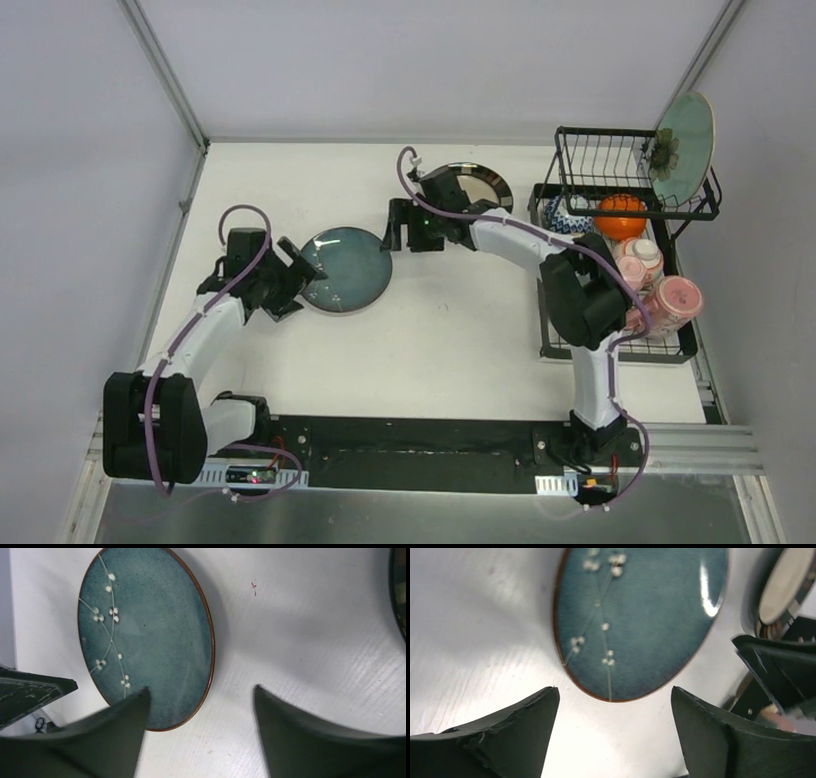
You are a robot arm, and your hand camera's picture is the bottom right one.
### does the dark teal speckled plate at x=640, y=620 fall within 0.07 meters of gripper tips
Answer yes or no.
no

